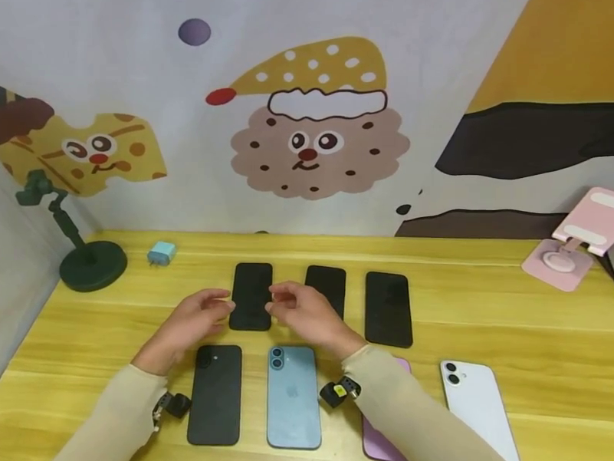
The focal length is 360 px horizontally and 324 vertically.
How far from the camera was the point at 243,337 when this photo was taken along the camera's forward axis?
58.5 cm

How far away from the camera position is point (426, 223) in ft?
2.501

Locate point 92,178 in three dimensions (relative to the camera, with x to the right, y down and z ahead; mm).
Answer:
(-375, -100, 573)

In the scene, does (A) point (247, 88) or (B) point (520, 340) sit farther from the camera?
(B) point (520, 340)

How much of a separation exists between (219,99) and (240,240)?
13.99 inches

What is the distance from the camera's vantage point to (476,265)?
733mm

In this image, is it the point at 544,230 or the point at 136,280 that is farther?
the point at 544,230

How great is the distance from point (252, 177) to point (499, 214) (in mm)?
481

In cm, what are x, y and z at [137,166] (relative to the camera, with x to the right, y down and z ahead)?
(-28.8, -12.0, 56.9)

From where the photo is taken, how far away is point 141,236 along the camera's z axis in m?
0.739

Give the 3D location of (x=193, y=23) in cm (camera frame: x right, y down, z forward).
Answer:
(-12.8, -26.0, 38.3)

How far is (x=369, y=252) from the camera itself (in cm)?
73.7

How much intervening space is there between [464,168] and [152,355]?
0.567m

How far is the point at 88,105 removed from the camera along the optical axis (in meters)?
0.449

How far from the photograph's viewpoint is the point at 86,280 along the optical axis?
2.072ft

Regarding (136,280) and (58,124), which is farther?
(136,280)

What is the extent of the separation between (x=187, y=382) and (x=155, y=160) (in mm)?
388

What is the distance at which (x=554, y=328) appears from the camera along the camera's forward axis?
0.657 meters

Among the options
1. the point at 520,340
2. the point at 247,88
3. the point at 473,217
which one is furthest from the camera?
the point at 473,217

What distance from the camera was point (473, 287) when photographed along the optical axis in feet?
2.281

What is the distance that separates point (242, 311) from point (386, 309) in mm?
344

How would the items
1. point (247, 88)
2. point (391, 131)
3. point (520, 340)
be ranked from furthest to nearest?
point (520, 340) > point (391, 131) > point (247, 88)

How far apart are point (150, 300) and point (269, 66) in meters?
0.478
